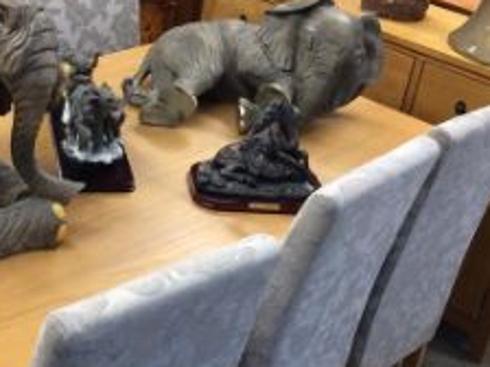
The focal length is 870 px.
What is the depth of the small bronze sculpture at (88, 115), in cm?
170.4
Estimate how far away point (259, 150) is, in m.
1.70
